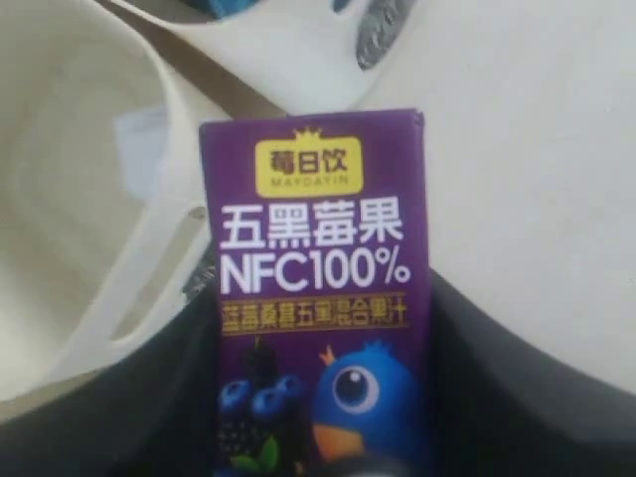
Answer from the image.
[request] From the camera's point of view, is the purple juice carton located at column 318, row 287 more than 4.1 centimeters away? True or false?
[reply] true
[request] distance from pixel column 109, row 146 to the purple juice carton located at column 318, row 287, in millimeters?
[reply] 318 millimeters
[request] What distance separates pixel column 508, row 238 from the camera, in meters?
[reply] Pixel column 508, row 238 sits about 0.280 meters away.
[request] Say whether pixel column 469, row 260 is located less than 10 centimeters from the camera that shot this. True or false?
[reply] false
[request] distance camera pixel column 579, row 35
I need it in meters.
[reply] Roughly 0.283 meters.
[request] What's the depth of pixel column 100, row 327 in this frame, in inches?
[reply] 8.5 inches, roughly.
